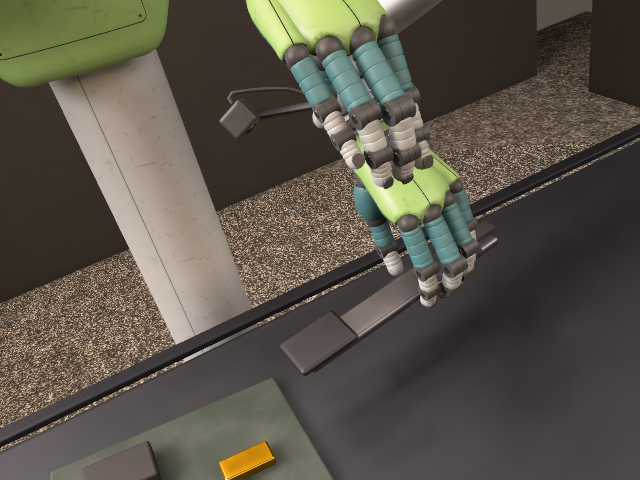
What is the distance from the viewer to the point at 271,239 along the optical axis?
2237mm

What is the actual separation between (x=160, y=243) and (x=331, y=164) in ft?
5.813

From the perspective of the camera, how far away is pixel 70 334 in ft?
6.636

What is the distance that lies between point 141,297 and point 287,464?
5.601ft

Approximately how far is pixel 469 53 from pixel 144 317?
1805 millimetres

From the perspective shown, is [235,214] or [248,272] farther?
[235,214]

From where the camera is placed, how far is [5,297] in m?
2.269

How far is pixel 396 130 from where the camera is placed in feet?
1.212

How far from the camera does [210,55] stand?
2.198 meters

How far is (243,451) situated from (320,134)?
6.976 ft

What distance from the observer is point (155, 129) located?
2.704ft

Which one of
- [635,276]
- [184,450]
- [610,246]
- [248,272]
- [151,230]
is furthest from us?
[248,272]

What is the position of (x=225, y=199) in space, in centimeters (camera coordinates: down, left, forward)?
(-16.8, 39.2, 248.8)

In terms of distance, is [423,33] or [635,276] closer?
[635,276]

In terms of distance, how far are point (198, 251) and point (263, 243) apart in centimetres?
129.0

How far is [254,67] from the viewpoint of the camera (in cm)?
229.1

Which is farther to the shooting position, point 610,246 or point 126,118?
point 126,118

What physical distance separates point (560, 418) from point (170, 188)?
599 millimetres

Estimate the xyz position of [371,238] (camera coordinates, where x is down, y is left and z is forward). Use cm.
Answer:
(-0.5, -18.1, 210.8)

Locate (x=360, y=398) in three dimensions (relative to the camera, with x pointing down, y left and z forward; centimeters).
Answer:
(15.0, -3.8, 56.7)

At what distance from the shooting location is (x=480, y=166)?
234.6cm

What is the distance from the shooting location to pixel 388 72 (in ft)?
1.195

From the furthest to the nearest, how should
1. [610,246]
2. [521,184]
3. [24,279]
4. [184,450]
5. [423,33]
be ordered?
1. [423,33]
2. [24,279]
3. [521,184]
4. [610,246]
5. [184,450]
